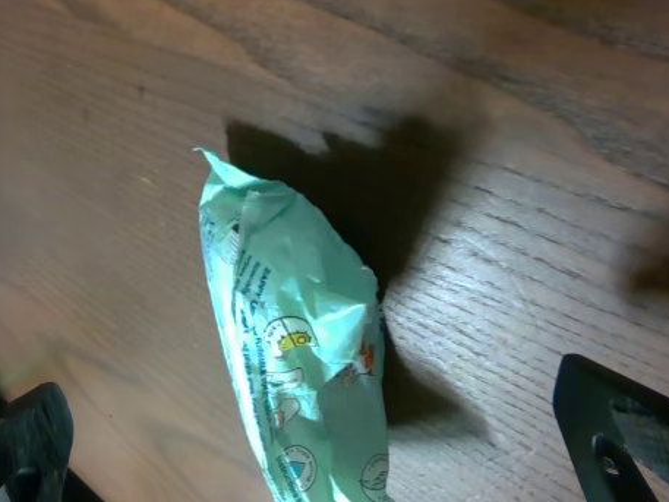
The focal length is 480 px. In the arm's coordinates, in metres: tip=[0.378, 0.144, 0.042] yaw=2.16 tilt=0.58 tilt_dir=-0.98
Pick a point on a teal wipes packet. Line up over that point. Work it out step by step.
Teal wipes packet: at (290, 280)
Going straight down, the gripper lands at: (383, 314)
Offset right in the image ≈ -0.019 m
Offset up in the image ≈ 0.011 m
Image right, in the arm's axes = (cos(yaw), sin(yaw)) = (cos(2.16), sin(2.16)) = (-0.556, 0.831)
Image up, in the arm's axes = (-sin(yaw), cos(yaw)) = (-0.831, -0.556)
Move = offset right × image right + offset up × image up = -0.019 × (-0.556, 0.831) + 0.011 × (-0.831, -0.556) = (0.001, -0.022) m
Target = tip + move = (0.378, 0.144) + (0.001, -0.022) = (0.379, 0.122) m
Length of the move = √(0.001² + (-0.022)²) = 0.022 m
Lined up to begin with (within 0.02 m)? 0.022 ≥ 0.02, so no
